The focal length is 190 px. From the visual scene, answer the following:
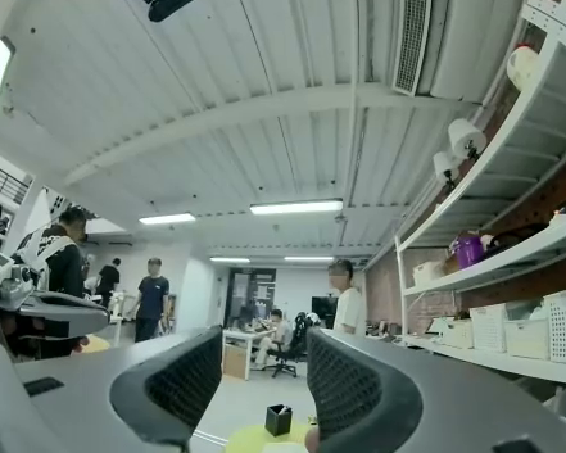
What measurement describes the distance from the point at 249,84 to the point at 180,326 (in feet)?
16.651

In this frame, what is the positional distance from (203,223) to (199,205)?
2.588 ft

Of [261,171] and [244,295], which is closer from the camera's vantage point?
[261,171]

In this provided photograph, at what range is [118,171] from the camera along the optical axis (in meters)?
2.310

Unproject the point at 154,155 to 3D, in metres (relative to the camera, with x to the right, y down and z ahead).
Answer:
(-1.648, -0.939, 2.137)

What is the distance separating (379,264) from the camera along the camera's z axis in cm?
468.6

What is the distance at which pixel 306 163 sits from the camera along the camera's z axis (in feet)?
7.696

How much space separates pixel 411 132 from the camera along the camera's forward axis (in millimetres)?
1752

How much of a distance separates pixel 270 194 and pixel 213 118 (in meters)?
1.573

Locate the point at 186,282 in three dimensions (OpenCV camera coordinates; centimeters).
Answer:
(-247.0, 145.8, 451.0)

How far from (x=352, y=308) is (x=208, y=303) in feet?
15.687

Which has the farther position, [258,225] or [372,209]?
[258,225]

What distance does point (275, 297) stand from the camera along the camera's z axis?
16.516 feet

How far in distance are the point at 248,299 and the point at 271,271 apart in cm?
99.4

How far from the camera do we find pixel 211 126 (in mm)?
1615

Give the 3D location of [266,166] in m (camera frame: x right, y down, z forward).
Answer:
(-0.207, -0.775, 2.422)

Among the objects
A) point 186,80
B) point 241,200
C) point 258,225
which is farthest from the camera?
point 258,225

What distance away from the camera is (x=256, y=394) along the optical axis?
84.62 inches

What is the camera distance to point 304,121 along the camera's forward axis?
70.17 inches

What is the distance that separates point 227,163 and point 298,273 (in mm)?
3894

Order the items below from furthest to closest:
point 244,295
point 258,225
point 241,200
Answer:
point 244,295 > point 258,225 > point 241,200

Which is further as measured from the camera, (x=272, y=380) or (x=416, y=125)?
(x=272, y=380)

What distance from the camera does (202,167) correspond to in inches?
94.05
